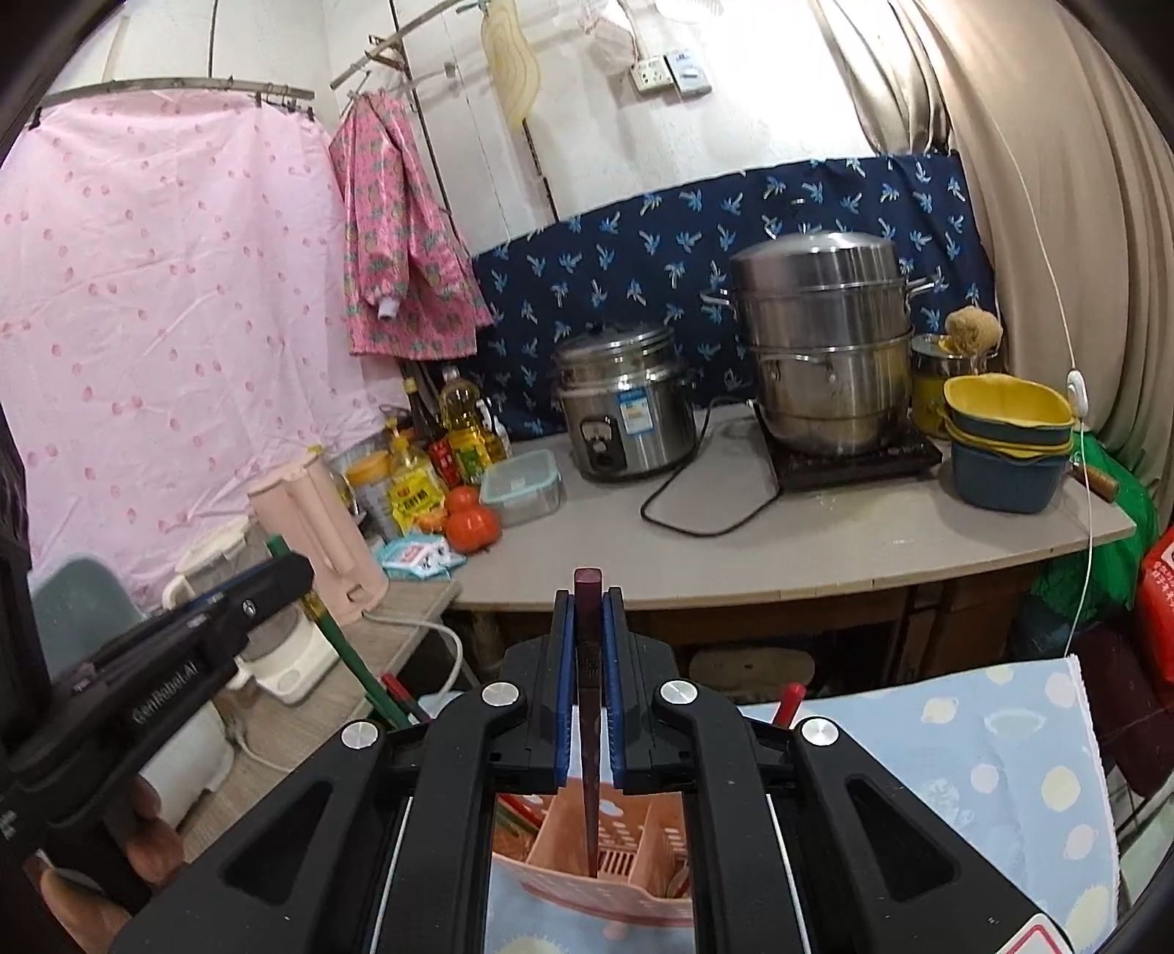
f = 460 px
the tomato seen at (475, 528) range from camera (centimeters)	74
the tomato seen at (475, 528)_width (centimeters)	9
